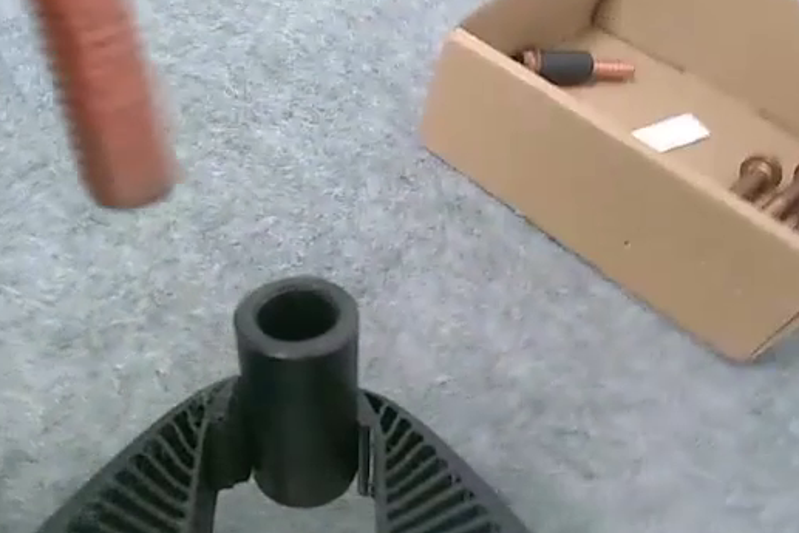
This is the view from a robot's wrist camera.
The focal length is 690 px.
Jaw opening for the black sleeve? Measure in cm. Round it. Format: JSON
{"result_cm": 2}
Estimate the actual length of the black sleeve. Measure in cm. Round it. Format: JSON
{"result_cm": 4}
